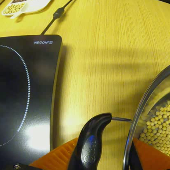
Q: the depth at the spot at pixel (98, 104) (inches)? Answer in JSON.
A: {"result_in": 9.0}
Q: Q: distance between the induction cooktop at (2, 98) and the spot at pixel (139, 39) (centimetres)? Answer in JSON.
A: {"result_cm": 31.3}
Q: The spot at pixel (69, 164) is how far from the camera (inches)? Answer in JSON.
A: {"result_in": 3.7}
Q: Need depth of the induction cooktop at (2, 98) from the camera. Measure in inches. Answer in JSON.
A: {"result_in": 7.4}
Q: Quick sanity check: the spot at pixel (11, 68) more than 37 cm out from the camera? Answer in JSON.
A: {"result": false}
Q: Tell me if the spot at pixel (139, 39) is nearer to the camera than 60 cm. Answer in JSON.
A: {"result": true}
